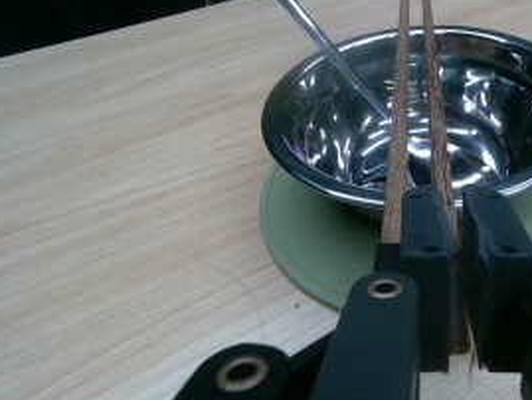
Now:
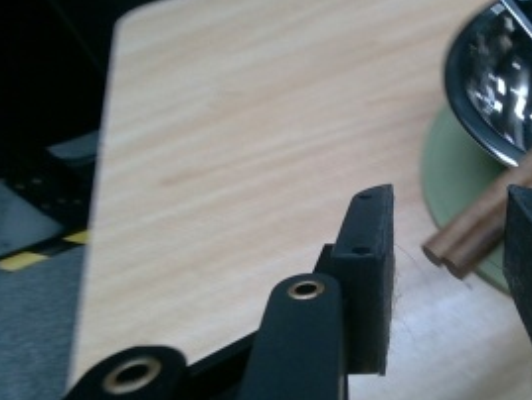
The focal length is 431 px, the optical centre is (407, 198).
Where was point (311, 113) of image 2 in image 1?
[158, 161]
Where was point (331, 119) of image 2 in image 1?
[178, 166]
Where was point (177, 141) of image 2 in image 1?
[1, 196]
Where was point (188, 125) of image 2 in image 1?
[18, 180]
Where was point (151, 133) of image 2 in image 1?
out of view
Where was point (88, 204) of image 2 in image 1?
out of view
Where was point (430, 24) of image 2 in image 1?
hidden
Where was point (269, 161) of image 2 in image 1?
[108, 209]
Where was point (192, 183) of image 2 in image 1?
[15, 237]
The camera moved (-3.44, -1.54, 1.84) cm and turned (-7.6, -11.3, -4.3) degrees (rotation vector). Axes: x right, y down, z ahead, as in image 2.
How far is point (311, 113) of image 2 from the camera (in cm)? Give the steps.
In image 1: (158, 161)
Lens distortion: small
With the camera's turn undone = (158, 161) rotated by (7.6, 11.3, 4.3) degrees = (262, 94)
Disparity in x = 262 - 311 = -49 px
Pixels from centre = 262 - 407 = -145 px
Depth = (focal length * move right - pixels from centre * move ahead) / disparity = (431 * (-3.44) - (-145) * 1.84) / (-49) = (-1482.64 - (-266.8)) / (-49) = -1215.84 / (-49) = 24.8 cm
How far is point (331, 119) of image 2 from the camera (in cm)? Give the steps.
In image 1: (178, 166)
Lens distortion: small
With the camera's turn undone = (178, 166) rotated by (7.6, 11.3, 4.3) degrees = (279, 99)
Disparity in x = 279 - 331 = -52 px
Pixels from centre = 279 - 407 = -128 px
Depth = (focal length * move right - pixels from centre * move ahead) / disparity = (431 * (-3.44) - (-128) * 1.84) / (-52) = (-1482.64 - (-235.52)) / (-52) = -1247.12 / (-52) = 24.0 cm
